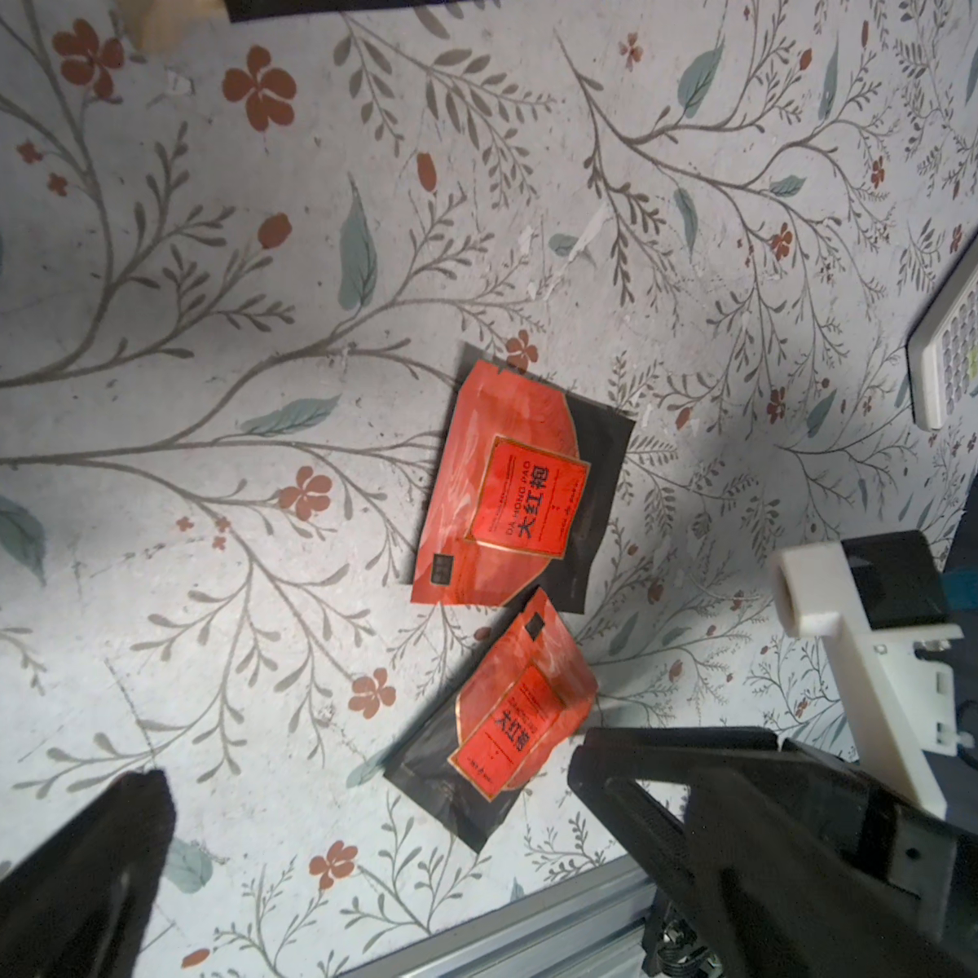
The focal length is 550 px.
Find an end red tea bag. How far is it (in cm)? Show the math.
Pixel: (480, 748)
Edges: (429, 811), (572, 637)
Span in pixels = sqrt((572 - 429)**2 + (811 - 637)**2) = 225 px
True span ~ 8.8 cm
Depth = focal length * true span / span in pixels = 550 * 8.8 / 225 = 21.5 cm
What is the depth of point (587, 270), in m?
0.199
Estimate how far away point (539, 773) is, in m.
0.253
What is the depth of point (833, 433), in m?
0.329
